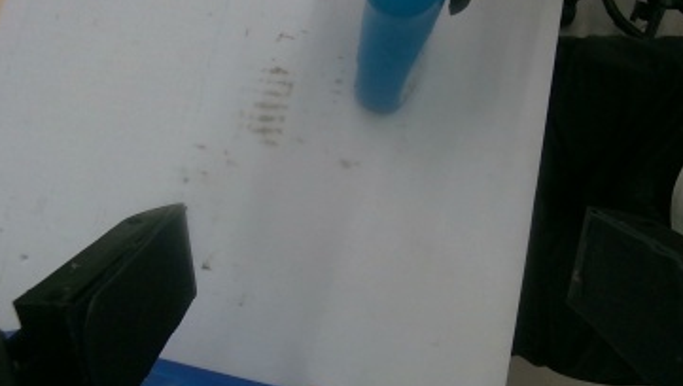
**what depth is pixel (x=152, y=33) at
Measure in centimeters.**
37.7 cm

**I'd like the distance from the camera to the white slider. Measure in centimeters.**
not in this picture

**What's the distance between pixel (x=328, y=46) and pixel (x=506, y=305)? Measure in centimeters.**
27.0 cm

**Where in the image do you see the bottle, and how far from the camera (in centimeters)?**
(x=394, y=44), 24.8 cm

